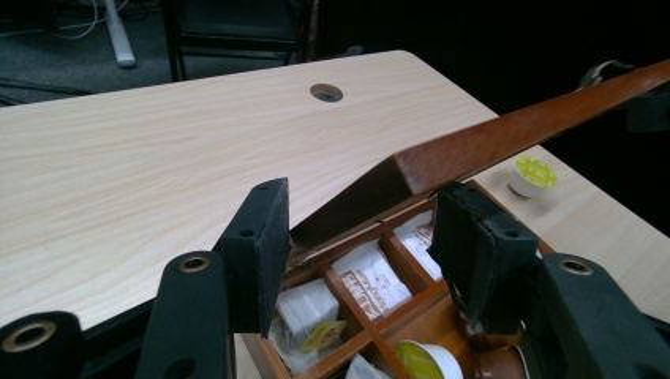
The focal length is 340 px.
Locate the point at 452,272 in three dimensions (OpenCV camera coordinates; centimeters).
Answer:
(3.1, 2.1, 8.9)

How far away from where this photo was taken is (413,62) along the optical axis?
2.106 feet

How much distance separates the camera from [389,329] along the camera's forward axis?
0.238m

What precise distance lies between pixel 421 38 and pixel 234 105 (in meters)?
0.775

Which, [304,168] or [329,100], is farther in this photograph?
[329,100]

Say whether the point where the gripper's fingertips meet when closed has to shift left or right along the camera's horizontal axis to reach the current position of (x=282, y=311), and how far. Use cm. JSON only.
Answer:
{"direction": "left", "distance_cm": 4.5}

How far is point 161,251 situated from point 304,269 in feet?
0.422

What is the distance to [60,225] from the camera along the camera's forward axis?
0.284 meters

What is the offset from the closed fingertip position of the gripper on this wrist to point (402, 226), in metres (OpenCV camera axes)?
(0.048, 0.024, 0.183)

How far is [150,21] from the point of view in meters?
1.761

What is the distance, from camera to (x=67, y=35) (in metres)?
1.513

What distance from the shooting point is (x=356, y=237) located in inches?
10.64

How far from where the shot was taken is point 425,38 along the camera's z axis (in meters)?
1.004

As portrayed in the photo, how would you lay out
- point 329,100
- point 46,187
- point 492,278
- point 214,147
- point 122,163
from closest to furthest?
point 492,278 < point 46,187 < point 122,163 < point 214,147 < point 329,100

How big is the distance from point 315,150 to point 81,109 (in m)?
0.266

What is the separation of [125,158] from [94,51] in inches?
60.33

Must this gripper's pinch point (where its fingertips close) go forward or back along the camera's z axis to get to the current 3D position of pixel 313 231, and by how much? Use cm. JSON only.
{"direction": "back", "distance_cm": 1.8}

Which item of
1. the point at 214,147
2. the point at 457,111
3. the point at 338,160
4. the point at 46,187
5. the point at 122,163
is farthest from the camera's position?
the point at 457,111

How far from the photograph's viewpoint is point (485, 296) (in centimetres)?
7.5

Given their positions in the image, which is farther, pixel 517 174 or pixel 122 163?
pixel 517 174

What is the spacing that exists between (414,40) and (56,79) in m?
1.351

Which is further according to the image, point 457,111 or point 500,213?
point 457,111

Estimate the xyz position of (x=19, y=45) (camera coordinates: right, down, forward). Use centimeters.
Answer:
(-130.2, -59.8, 141.0)

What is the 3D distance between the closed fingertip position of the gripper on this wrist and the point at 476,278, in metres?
0.044

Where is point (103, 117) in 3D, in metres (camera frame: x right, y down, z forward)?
(-0.258, -0.080, 0.379)

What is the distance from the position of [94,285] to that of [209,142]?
0.185 meters

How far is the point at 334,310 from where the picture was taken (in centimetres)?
23.6
